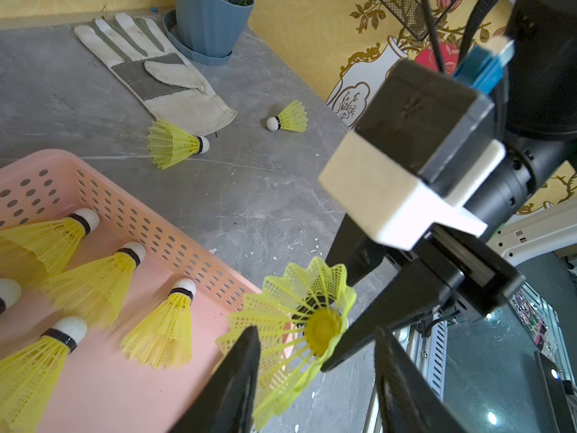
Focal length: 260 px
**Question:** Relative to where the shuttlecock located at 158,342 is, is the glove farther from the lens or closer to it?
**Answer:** farther

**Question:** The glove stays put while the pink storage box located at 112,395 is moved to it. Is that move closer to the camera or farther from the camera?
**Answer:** farther

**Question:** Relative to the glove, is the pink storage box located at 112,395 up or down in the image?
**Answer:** down

